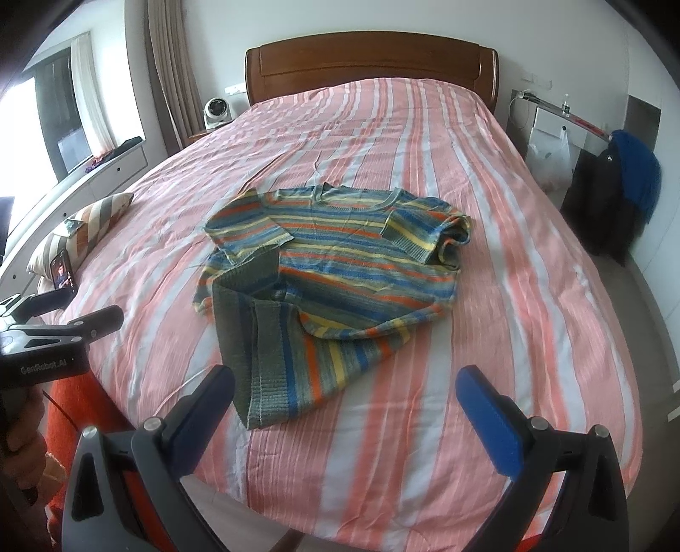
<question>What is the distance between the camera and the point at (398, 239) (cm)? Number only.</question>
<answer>39</answer>
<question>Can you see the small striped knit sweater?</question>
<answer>yes</answer>
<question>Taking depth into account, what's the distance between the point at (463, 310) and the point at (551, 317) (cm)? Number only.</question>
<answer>14</answer>
